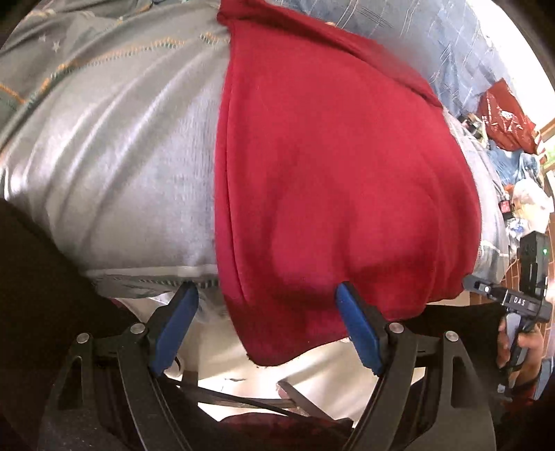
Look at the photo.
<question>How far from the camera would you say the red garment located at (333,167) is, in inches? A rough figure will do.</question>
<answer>Roughly 5 in</answer>
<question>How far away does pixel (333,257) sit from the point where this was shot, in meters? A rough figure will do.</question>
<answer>Roughly 0.13 m</answer>
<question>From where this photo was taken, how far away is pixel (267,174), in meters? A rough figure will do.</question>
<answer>Roughly 0.12 m</answer>
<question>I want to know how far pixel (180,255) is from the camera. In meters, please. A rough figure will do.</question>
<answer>Roughly 0.11 m</answer>
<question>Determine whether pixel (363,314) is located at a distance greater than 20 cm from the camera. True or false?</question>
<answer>False</answer>
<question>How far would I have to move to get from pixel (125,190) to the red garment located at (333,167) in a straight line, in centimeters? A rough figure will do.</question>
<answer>Roughly 13 cm</answer>
